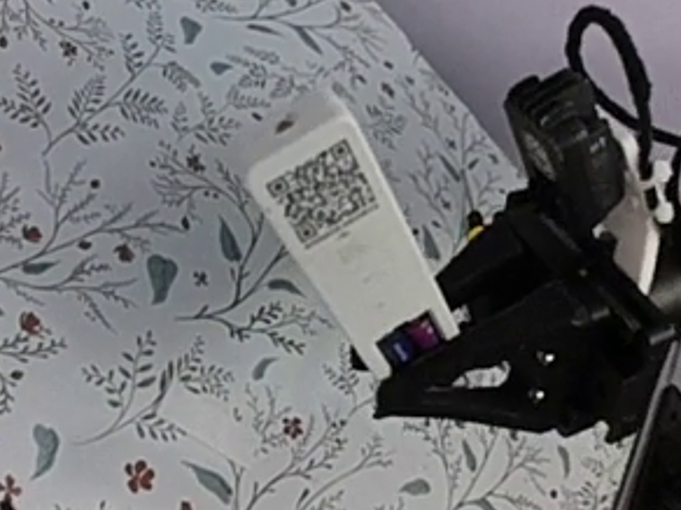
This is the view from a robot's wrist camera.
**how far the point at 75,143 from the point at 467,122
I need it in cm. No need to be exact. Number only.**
44

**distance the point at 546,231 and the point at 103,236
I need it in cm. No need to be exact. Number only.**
25

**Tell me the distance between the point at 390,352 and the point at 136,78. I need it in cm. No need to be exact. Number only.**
32

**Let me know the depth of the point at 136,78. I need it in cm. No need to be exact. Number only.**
52

